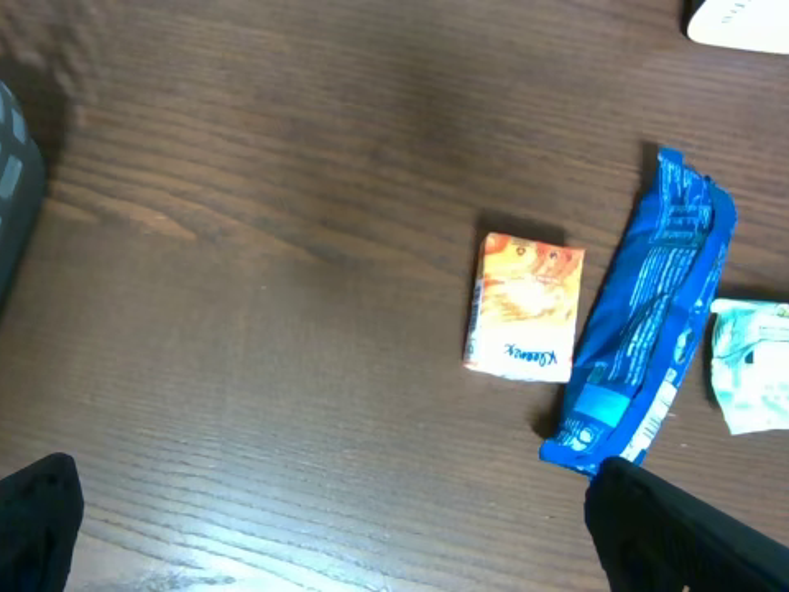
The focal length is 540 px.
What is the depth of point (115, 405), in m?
0.310
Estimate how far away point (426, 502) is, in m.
0.302
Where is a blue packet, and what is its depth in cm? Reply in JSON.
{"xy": [646, 323], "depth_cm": 28.5}
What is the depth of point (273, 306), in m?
0.318
